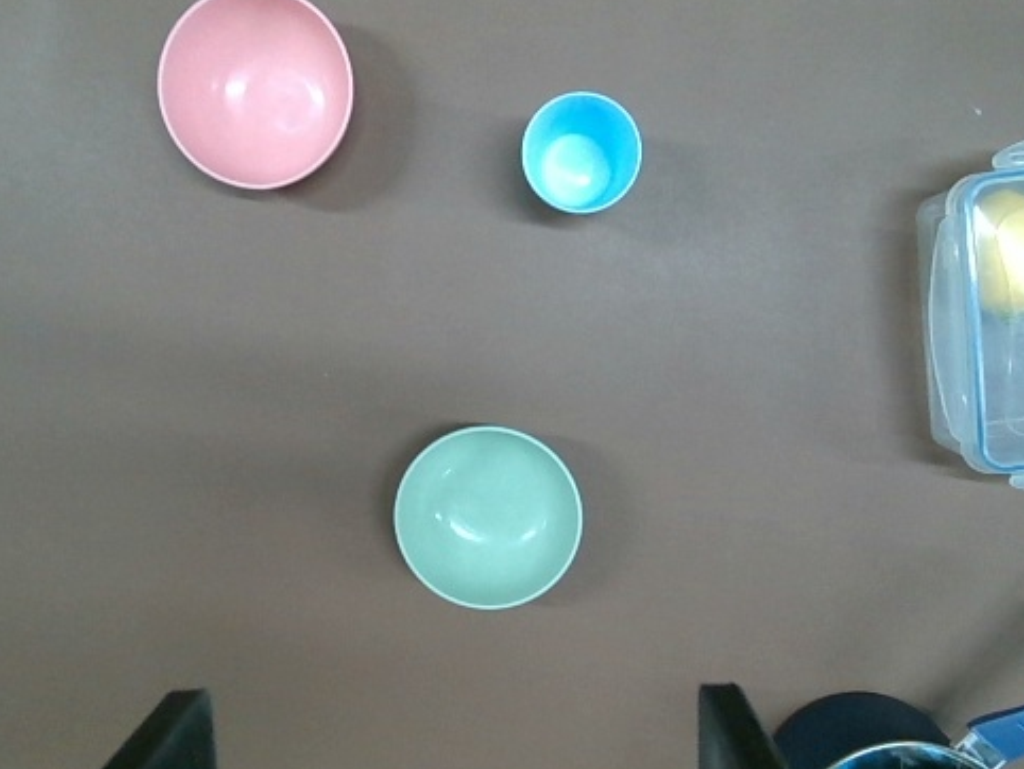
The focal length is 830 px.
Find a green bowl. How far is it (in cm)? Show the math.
Location: (487, 504)
Edge pixels: (396, 518), (581, 518)
Size in the image = 581 - 396 = 185 px
True size ≈ 13.8 cm
Depth = focal length × true size / size in the image = 830 × 13.8 / 185 = 61.9 cm
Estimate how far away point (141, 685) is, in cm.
67.0
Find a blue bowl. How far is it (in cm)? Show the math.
Location: (581, 143)
Edge pixels: (582, 92), (582, 213)
Size in the image = 213 - 92 = 121 px
True size ≈ 8.5 cm
Depth = focal length × true size / size in the image = 830 × 8.5 / 121 = 58.3 cm
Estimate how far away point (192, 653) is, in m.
0.67
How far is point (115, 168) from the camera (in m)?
0.62
